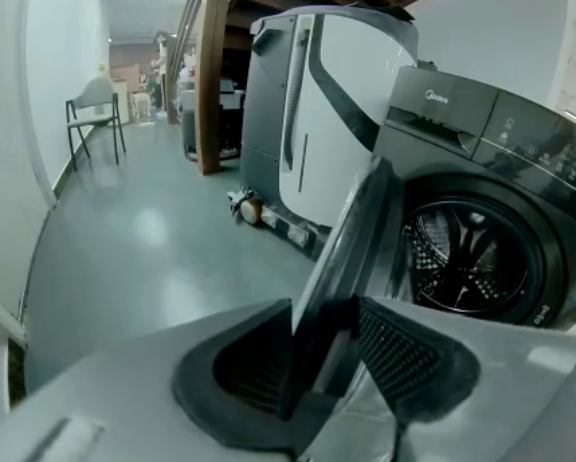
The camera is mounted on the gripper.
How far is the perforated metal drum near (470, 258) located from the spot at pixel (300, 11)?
Close to 45 inches.
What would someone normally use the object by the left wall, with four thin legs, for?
Sitting on
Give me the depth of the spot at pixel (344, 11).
That's 15 inches.
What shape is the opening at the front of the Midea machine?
The opening is round.
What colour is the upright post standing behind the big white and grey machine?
Brown
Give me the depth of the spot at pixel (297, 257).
It's roughly 40 inches from the lens.
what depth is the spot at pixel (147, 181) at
I'd say 55 inches.
